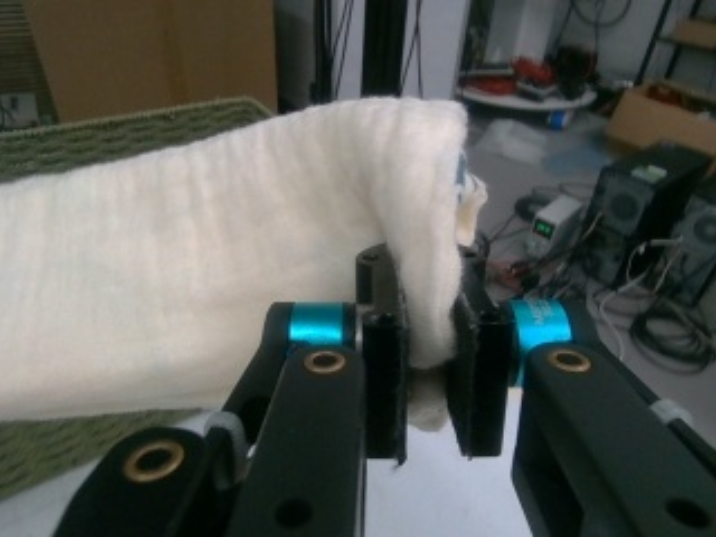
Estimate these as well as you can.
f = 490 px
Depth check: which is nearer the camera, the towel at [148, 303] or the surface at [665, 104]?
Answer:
the towel at [148, 303]
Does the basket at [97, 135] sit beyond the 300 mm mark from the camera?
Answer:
yes
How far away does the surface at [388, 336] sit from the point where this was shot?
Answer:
7.9 cm
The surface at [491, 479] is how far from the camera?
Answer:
30.8 cm
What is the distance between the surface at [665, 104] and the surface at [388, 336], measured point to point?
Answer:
255.2 cm
